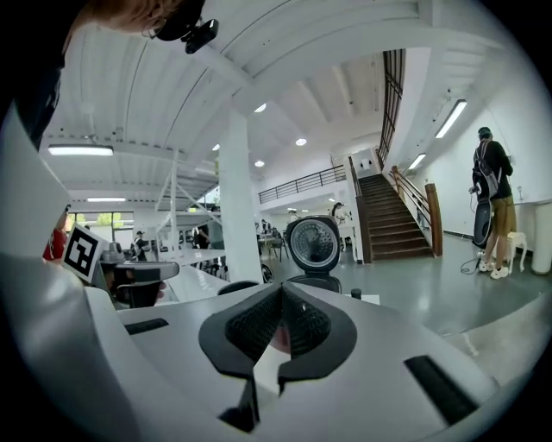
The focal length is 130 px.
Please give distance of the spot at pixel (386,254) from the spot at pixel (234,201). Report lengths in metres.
2.71 metres
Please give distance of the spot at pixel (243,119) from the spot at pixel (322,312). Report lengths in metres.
1.86 metres
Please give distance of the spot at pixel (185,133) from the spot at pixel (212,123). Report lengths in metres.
0.54 metres
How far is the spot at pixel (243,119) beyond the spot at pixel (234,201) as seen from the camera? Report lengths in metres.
0.18 metres
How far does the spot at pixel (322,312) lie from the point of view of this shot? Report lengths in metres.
0.06 metres
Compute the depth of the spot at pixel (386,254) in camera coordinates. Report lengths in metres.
2.05 metres
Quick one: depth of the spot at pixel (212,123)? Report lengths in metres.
1.52 metres
